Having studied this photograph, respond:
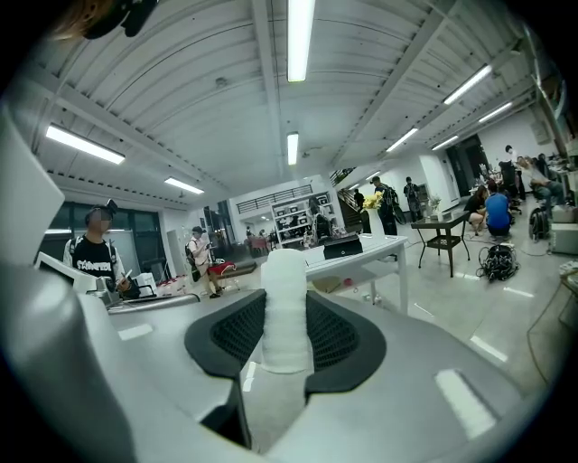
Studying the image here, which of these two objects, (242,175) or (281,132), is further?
(242,175)

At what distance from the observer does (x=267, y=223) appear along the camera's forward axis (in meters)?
4.493

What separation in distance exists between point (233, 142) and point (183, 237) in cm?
323.7

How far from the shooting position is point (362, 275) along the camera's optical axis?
2.879 ft

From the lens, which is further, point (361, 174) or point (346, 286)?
point (361, 174)

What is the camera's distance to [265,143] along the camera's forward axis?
2.655m

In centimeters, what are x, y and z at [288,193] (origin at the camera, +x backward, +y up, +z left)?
(-447.9, 112.1, -1.5)

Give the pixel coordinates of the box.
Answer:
(343, 246)

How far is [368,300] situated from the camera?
1.171m

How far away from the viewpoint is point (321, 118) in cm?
219.9

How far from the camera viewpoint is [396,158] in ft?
12.423

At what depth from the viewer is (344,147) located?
3443 mm

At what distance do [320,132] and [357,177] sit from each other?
2.505m

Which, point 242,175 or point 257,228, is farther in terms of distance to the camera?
point 257,228

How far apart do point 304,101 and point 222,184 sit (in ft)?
10.811

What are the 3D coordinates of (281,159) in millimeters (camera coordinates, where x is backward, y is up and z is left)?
(-3186, 1663, 168)

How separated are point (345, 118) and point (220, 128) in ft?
8.049

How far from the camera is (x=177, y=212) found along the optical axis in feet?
13.313
